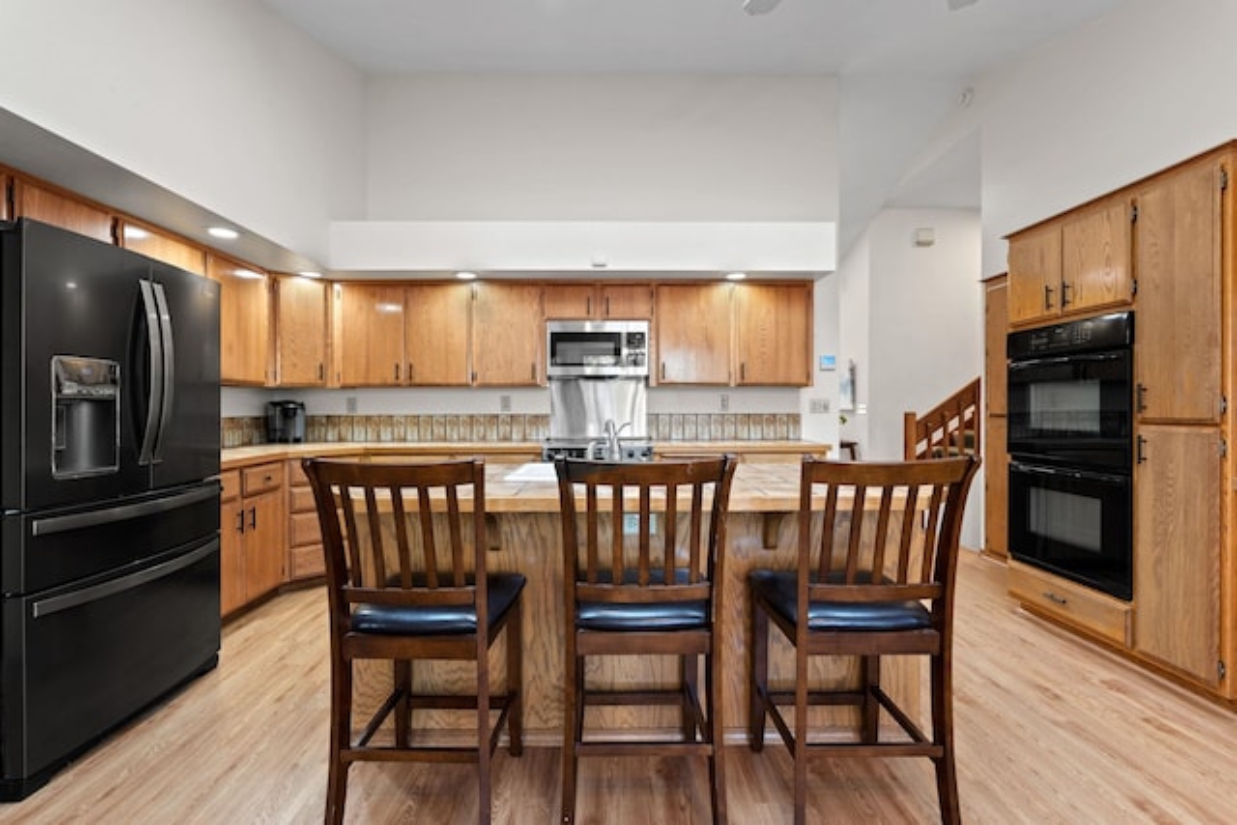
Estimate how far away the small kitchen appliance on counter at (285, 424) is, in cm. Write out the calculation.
Opposite edges: (286, 399), (285, 443)
True span: about 32.6 cm
Span in the image = sqrt((286 - 285)^2 + (443 - 399)^2) = 44 px
Focal length: about 620 px
Depth = focal length * true span / span in the image = 620 * 32.6 / 44 = 459.4 cm
